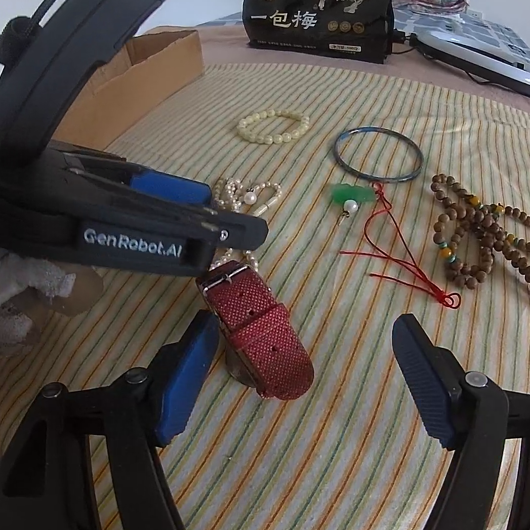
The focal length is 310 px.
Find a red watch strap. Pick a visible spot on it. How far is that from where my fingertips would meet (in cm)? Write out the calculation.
Where the fingertips would meet: pixel (304, 318), depth ~ 12.9 cm
Red watch strap: pixel (255, 324), depth ~ 9.3 cm
Forward = object depth - fingertip depth = 9.3 - 12.9 = -3.6 cm
Right of the fingertips ~ -1.5 cm
Down from the fingertips ~ -0.8 cm
Straight-line distance = sqrt(forward**2 + right**2 + down**2) = sqrt((-3.6)**2 + (-1.5)**2 + (-0.8)**2) = 4.0 cm
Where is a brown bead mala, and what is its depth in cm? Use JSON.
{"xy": [475, 217], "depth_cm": 17.2}
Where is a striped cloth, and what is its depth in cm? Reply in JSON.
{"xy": [345, 459], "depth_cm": 10.3}
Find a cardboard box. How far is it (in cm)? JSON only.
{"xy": [154, 64], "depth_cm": 27.5}
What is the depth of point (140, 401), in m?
0.063
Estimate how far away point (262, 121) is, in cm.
27.1
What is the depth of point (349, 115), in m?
0.271
